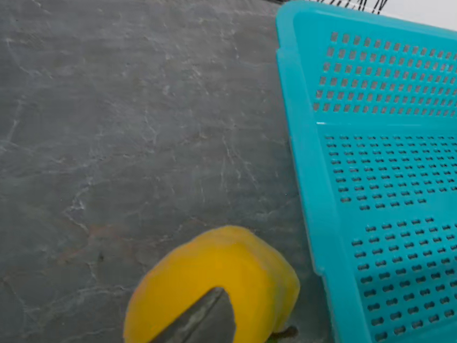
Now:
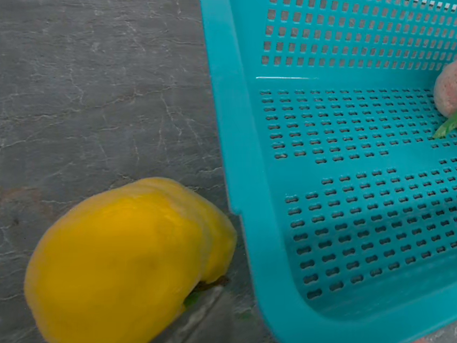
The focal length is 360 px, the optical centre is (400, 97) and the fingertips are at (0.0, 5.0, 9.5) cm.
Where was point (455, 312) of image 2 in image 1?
out of view
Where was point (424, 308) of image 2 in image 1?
out of view
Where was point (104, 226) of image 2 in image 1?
[197, 275]
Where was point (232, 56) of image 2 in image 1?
[305, 108]
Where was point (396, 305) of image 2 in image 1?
out of view
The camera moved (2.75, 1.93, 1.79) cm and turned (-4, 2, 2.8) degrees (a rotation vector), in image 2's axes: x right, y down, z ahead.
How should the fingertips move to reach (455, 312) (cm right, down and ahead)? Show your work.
In image 1: out of view, so can't triangulate
Depth by eye ≈ 15.1 cm
Right of the camera ≈ 2.3 cm
Down from the camera ≈ 8.4 cm
Offset = (right, down, depth) − fingertips = (2.3, 8.4, 15.1) − (0.0, 5.0, 9.5) = (2.3, 3.4, 5.6) cm
Is that point where the fingertips would close? no
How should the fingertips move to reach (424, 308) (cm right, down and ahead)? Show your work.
In image 1: out of view, so can't triangulate
Depth by eye ≈ 14.6 cm
Right of the camera ≈ 1.0 cm
Down from the camera ≈ 8.0 cm
Offset = (right, down, depth) − fingertips = (1.0, 8.0, 14.6) − (0.0, 5.0, 9.5) = (1.0, 3.0, 5.1) cm
Is that point where the fingertips would close? no
